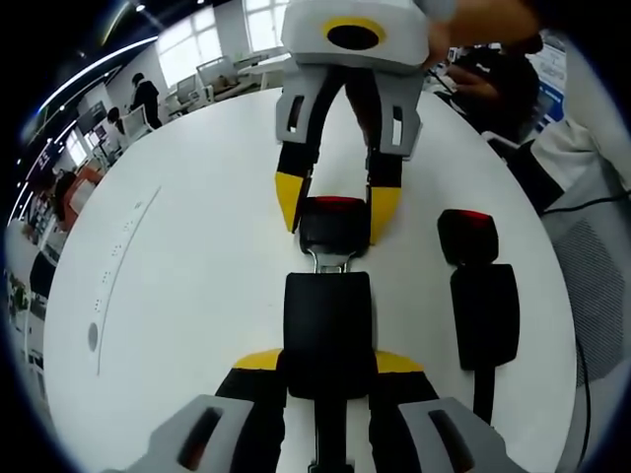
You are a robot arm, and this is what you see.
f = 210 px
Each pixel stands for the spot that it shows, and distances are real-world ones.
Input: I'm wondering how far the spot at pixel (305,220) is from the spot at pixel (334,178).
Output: Just about 8.2 cm.
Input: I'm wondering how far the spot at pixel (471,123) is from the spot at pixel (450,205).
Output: Just about 76.2 cm.
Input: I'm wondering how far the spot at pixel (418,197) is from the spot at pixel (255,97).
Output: Just about 53.0 cm.
